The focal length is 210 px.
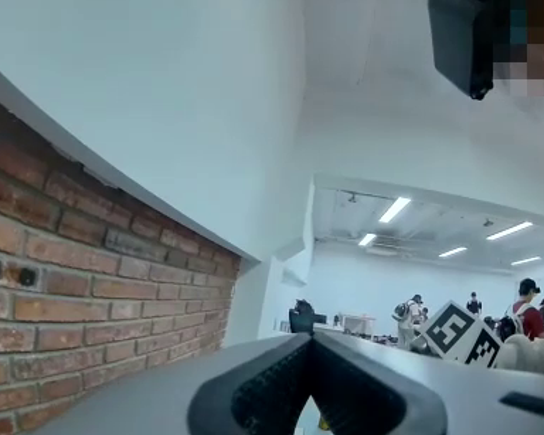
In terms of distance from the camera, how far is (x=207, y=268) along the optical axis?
92.0 cm

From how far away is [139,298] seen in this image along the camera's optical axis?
558mm

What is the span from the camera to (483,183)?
115.5 cm

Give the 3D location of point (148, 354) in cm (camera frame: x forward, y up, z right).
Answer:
(57.6, -42.4, -41.1)

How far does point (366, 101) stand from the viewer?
1.553 metres

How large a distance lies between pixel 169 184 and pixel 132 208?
0.486 ft

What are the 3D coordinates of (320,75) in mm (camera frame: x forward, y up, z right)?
(1719, 1284, 396)

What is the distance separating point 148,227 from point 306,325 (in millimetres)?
2274

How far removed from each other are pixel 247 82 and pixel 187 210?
0.508 meters

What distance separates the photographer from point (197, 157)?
21.45 inches

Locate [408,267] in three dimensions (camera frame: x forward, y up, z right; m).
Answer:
(4.796, -1.284, 3.556)

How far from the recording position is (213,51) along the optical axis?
491 millimetres

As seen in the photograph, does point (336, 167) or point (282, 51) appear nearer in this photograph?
point (282, 51)

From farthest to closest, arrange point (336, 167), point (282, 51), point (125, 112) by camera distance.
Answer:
1. point (336, 167)
2. point (282, 51)
3. point (125, 112)

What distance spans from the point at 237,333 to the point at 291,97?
1466 millimetres

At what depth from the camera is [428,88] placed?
1.494 meters

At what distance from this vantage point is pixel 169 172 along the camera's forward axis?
1.497 feet

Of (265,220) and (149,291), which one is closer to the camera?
(149,291)

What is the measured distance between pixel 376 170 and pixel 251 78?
102.4cm

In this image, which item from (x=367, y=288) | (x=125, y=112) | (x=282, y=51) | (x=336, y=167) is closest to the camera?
(x=125, y=112)

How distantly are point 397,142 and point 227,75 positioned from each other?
52.53 inches

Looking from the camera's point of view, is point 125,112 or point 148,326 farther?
point 148,326

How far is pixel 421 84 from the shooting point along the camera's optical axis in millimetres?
1519
